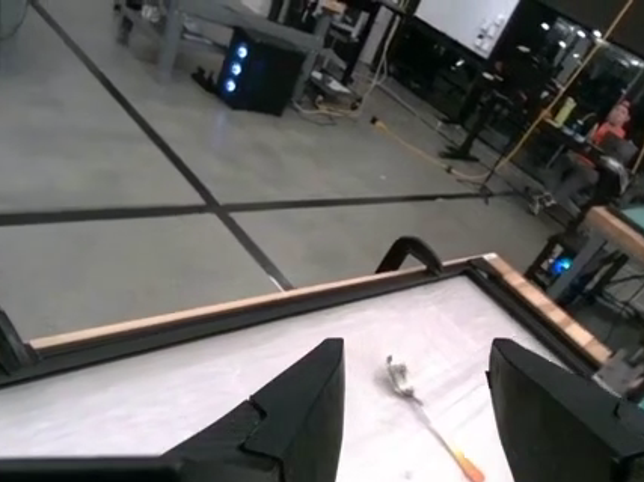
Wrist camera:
> Tell me the width of the black box seen at (258, 74) in the real world. Roughly is fine. Don't use digits.
fifty centimetres
> How far does the camera sit from the black box seen at (258, 74)? Roughly is fine. Don't use digits.
three hundred thirty-five centimetres
